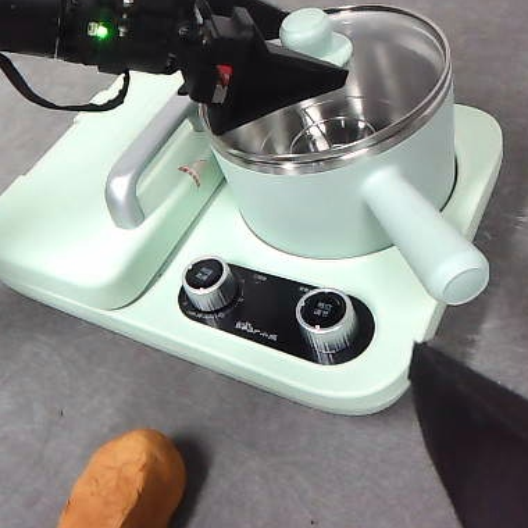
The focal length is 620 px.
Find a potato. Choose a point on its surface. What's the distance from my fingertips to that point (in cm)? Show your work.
Where the fingertips would meet: at (183, 366), depth ≈ 12.3 cm
Potato: at (122, 492), depth ≈ 36.2 cm
Forward = object depth - fingertip depth = 36.2 - 12.3 = 23.9 cm
Right of the fingertips ≈ -3.3 cm
Down from the fingertips ≈ 12.9 cm
Straight-line distance = √(forward² + right² + down²) = √(23.9² + (-3.3)² + 12.9²) = 27.4 cm
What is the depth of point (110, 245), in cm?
45.0
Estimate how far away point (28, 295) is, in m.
0.521
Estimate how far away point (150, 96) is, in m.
0.567
